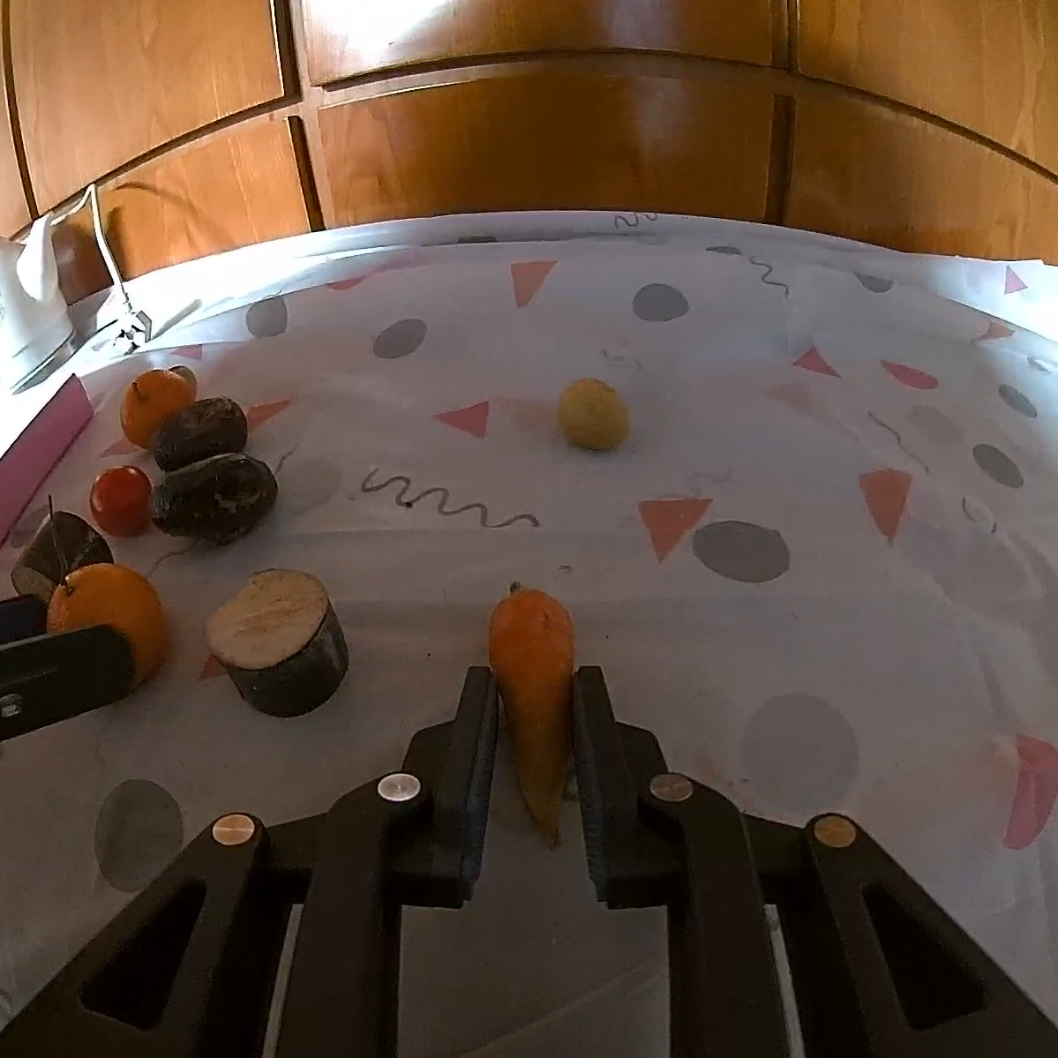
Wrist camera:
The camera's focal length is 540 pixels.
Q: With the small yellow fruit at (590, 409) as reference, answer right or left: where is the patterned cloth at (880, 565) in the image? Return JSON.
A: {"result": "right"}
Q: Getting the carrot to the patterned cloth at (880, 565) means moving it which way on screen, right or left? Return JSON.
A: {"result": "right"}
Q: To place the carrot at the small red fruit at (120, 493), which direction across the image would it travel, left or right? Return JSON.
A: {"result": "left"}
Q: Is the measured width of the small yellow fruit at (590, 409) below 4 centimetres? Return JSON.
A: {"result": true}
